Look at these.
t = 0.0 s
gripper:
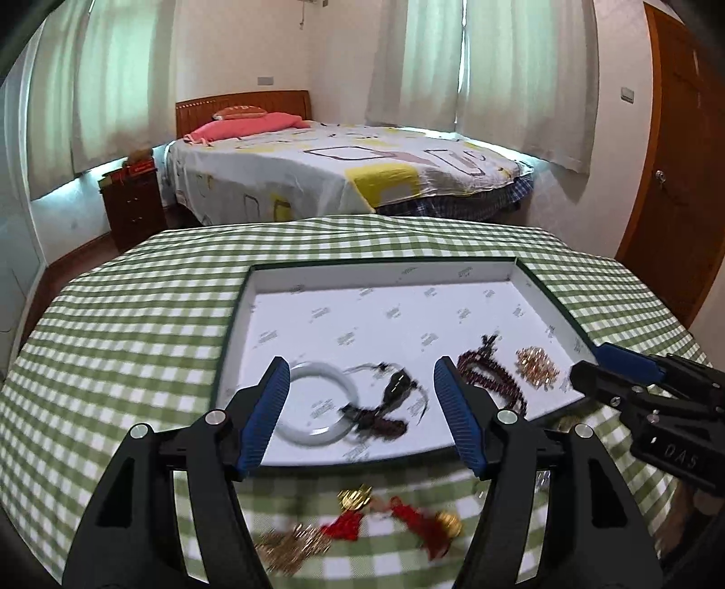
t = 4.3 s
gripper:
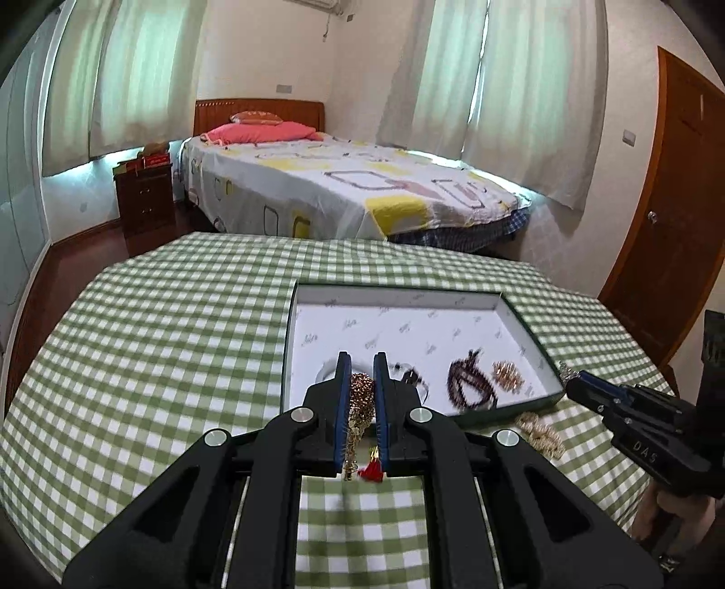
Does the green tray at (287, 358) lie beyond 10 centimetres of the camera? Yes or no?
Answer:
yes
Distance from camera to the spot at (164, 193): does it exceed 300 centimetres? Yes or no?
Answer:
no
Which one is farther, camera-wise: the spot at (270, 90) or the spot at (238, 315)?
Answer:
the spot at (270, 90)
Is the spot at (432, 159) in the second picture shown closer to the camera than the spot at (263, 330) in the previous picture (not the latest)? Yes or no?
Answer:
no
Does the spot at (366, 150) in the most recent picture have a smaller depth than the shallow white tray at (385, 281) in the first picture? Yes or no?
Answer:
no
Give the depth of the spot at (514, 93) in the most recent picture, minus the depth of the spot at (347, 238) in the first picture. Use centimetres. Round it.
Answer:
82 centimetres
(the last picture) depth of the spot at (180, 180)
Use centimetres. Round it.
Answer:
about 175 centimetres
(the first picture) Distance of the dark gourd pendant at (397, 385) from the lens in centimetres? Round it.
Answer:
about 20 centimetres
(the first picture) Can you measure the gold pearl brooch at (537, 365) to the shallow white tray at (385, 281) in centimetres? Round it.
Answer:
about 19 centimetres
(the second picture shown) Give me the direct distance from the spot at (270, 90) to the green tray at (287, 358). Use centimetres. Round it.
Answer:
about 276 centimetres
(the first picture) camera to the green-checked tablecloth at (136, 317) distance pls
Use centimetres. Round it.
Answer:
about 25 centimetres
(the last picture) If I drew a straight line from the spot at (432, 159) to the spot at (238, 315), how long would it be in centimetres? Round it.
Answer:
about 188 centimetres
